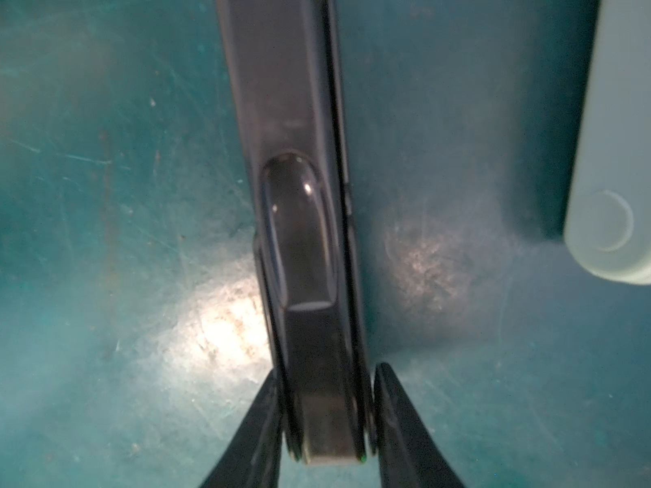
| point x=614, y=117 depth | 0.074 m |
| point x=547, y=181 depth | 0.093 m |
| point x=442, y=58 depth | 0.084 m |
| point x=180, y=47 depth | 0.083 m |
| point x=42, y=106 depth | 0.088 m |
| point x=92, y=127 depth | 0.089 m |
